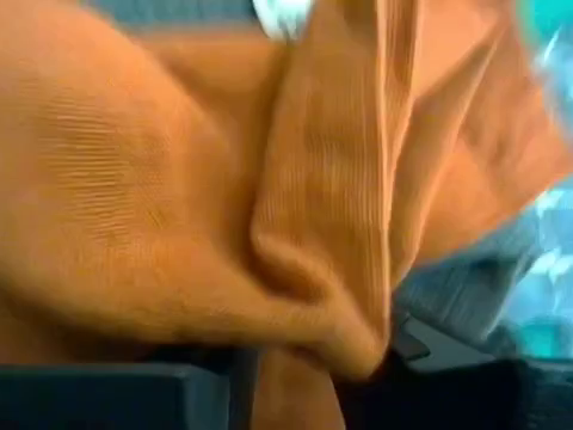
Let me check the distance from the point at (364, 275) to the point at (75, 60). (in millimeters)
The straight-line distance between the point at (364, 275) and the point at (75, 60) is 84 mm.
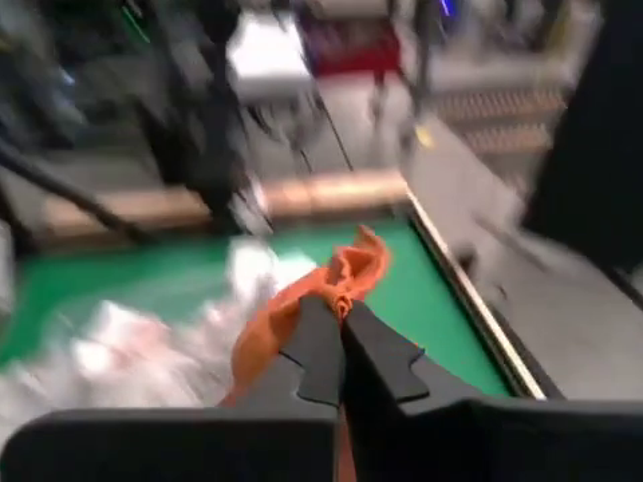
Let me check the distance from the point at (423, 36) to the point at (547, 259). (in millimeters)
The straight-line distance between the point at (423, 36) and the point at (547, 259) is 1437 mm.
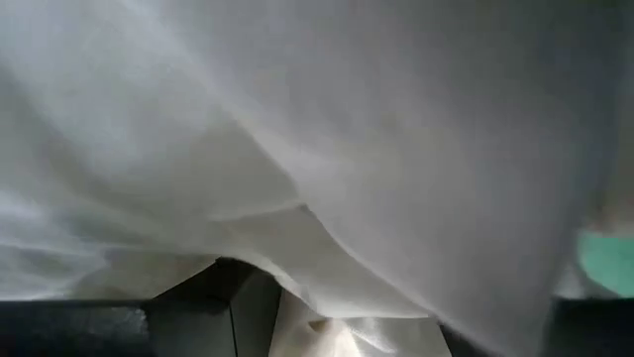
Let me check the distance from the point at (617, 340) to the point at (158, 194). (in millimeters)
The straight-line distance between the point at (617, 340) and the point at (158, 194) is 106 mm.
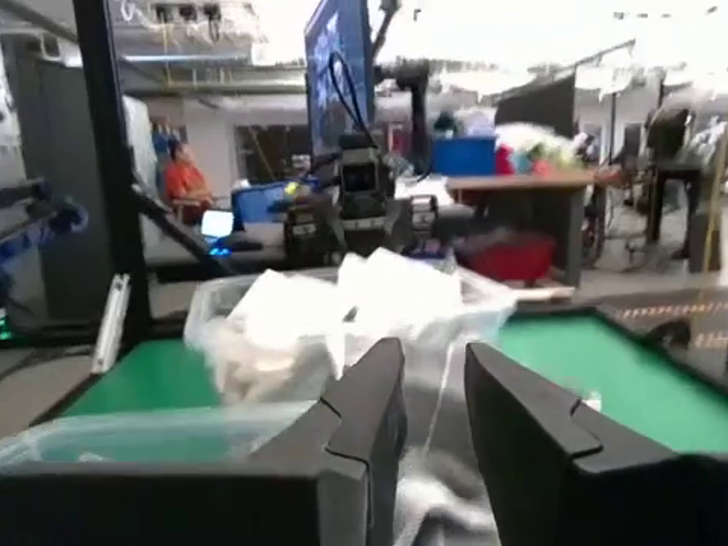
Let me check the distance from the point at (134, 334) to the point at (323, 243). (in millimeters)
The straight-line distance between the point at (134, 334) and the point at (323, 243) is 367 mm.
